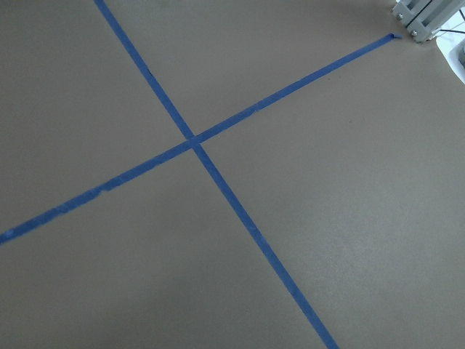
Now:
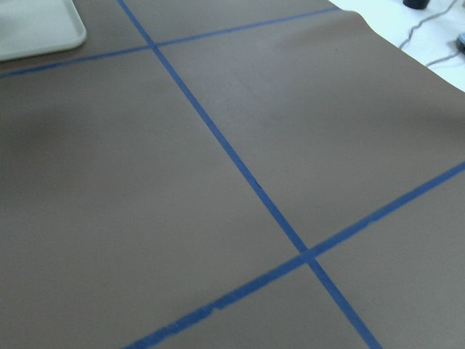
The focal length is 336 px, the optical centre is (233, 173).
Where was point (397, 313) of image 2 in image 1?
[264, 188]
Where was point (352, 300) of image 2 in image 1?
[229, 179]
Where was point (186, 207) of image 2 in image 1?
[72, 95]
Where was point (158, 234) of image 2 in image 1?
[43, 123]
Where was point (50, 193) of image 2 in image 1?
out of view
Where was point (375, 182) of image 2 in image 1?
[267, 71]
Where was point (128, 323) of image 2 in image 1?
[18, 206]
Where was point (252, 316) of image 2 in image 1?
[138, 195]
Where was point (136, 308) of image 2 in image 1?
[24, 193]
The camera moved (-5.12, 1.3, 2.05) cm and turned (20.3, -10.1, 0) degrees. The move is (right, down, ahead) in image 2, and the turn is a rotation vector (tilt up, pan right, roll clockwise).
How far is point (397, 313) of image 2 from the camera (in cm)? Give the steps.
Same point in image 1: (264, 188)
Lens distortion: small
Corrected for the turn = (264, 188) rotated by (-20.3, 10.1, 0) degrees = (331, 318)
Disparity in x = 331 − 397 = -66 px
Pixels from centre = 331 − 233 = 98 px
Depth = (focal length × move right − pixels from centre × move ahead) / disparity = (336 × (-5.12) − 98 × 2.05) / (-66) = (-1720.32 − 200.9) / (-66) = -1921.22 / (-66) = 29.1 cm
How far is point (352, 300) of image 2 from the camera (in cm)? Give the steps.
Same point in image 1: (229, 179)
Lens distortion: small
Corrected for the turn = (229, 179) rotated by (-20.3, 10.1, 0) degrees = (291, 306)
Disparity in x = 291 − 352 = -61 px
Pixels from centre = 291 − 233 = 58 px
Depth = (focal length × move right − pixels from centre × move ahead) / disparity = (336 × (-5.12) − 58 × 2.05) / (-61) = (-1720.32 − 118.9) / (-61) = -1839.22 / (-61) = 30.2 cm
